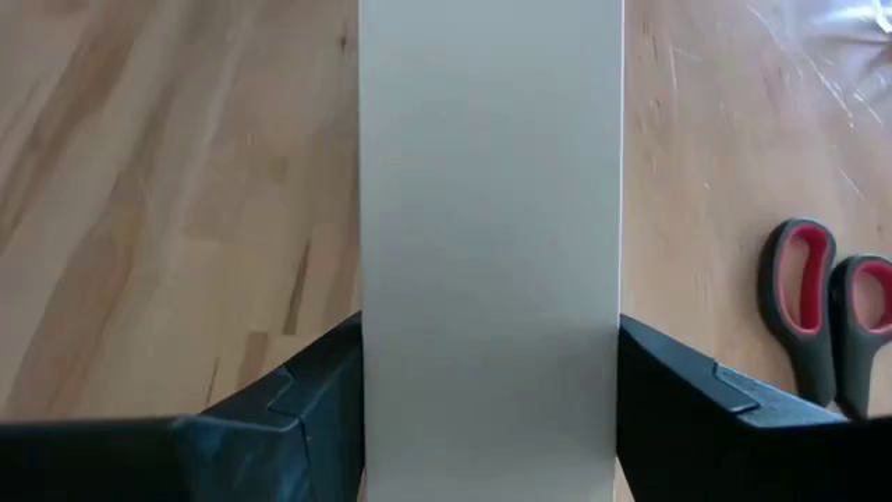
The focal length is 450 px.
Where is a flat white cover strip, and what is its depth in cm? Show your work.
Pixel: (488, 237)
Edges: (361, 251), (619, 251)
Span in the image = 619 - 361 = 258 px
Real span ~ 4.8 cm
Depth = focal length * real span / span in the image = 450 * 4.8 / 258 = 8.4 cm
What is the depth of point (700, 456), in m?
0.065
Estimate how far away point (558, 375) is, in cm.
8.5
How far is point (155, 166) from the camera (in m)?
0.228
